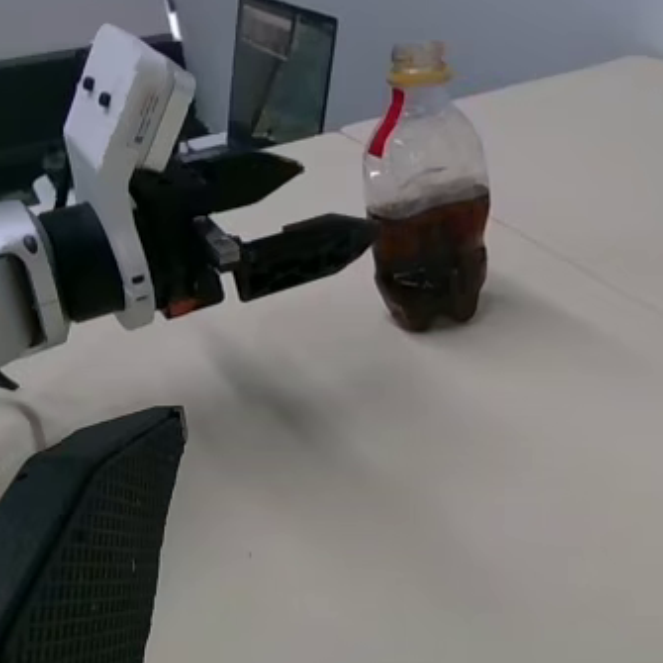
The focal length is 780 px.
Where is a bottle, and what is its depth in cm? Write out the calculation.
Position in the image: (424, 200)
Edges: (410, 46), (442, 320)
Apparent size = sqrt((442 - 410)**2 + (320 - 46)**2) = 276 px
True size ~ 14.2 cm
Depth = focal length * true size / apparent size = 780 * 14.2 / 276 = 40.1 cm
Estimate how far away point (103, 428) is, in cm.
8.8
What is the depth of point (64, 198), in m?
0.326
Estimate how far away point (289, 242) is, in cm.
34.8
